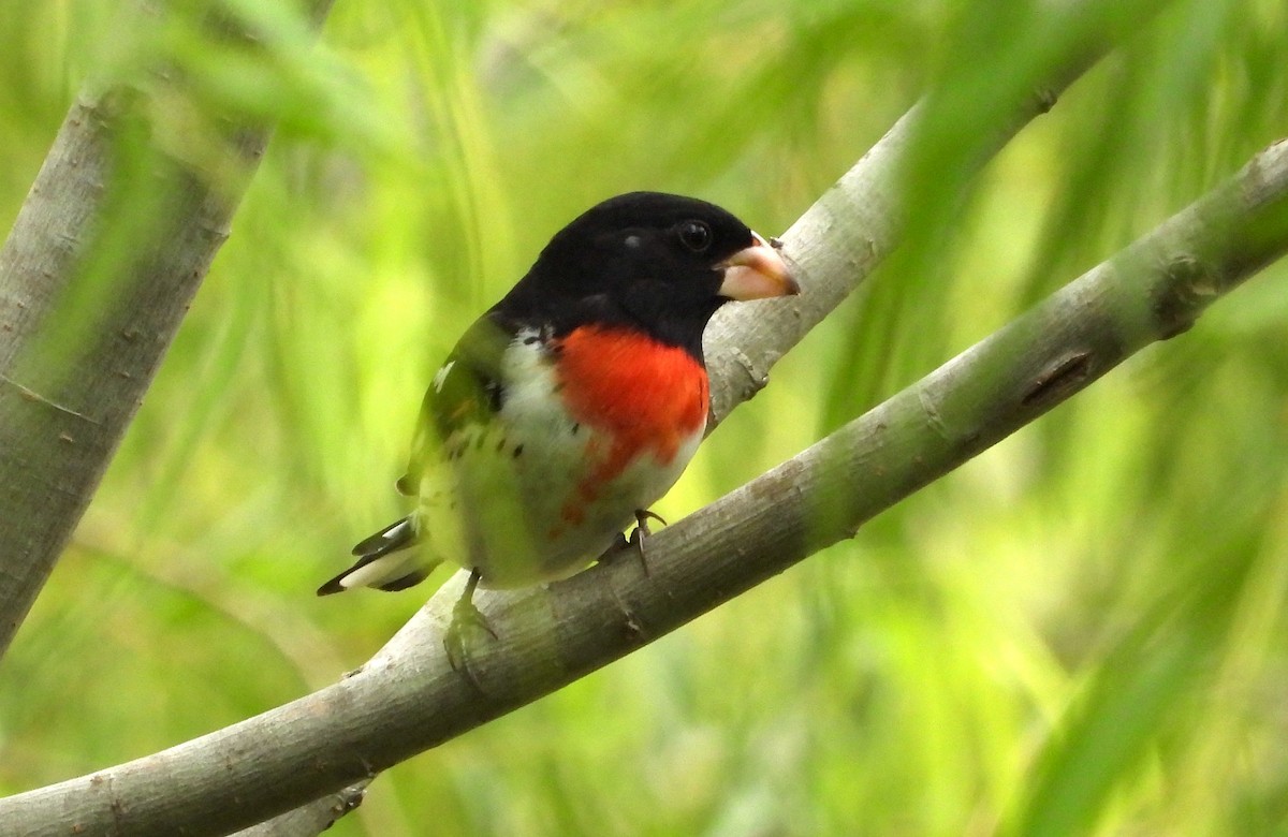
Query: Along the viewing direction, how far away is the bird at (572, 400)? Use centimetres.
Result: 59.6
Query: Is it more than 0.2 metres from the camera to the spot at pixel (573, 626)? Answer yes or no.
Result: Yes.
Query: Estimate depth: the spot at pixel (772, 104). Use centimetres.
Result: 37.1
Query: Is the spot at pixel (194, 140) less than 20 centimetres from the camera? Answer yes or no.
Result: No.
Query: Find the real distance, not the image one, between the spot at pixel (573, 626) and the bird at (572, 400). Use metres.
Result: 0.090
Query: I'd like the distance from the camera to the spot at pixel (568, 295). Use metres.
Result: 0.636
